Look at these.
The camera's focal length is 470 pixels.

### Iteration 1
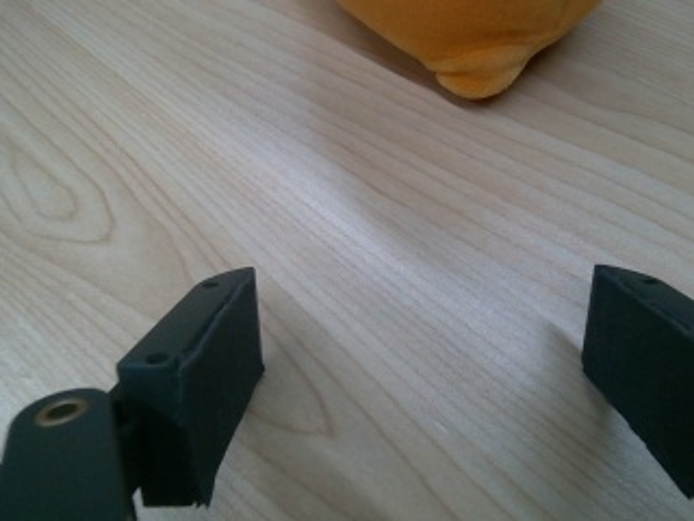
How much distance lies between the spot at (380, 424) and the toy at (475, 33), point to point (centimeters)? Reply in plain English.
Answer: Best guess: 10.1cm.
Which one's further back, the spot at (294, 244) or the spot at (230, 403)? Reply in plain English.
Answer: My answer is the spot at (294, 244).
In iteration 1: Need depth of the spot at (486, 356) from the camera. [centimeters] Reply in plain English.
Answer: Looks like 10.4cm.

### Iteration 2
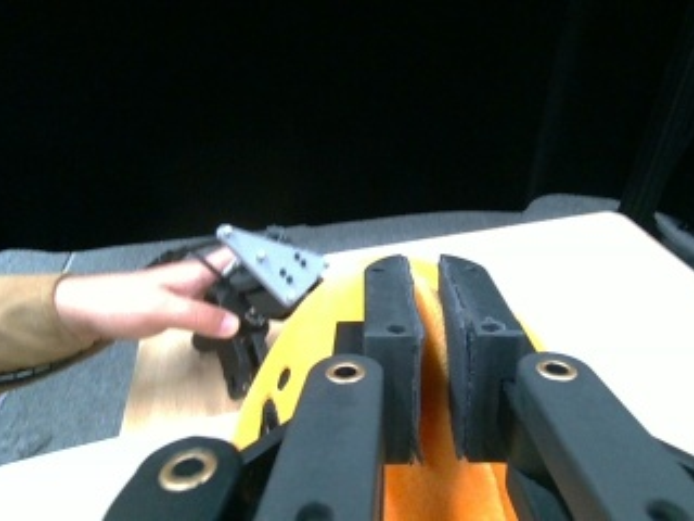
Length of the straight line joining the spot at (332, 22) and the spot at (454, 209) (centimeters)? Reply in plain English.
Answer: Around 63.9cm.
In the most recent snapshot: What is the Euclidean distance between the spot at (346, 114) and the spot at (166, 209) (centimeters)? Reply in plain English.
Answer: About 53.3cm, straight-line.
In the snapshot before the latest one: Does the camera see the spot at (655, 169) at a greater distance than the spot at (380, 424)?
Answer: yep
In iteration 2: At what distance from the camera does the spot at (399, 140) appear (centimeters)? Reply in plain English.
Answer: Somewhere near 126.4cm.
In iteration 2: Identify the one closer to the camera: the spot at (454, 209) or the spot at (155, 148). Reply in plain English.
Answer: The spot at (155, 148), by the look of it.
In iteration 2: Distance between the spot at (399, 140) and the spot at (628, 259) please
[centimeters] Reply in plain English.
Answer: Just about 82.8cm.
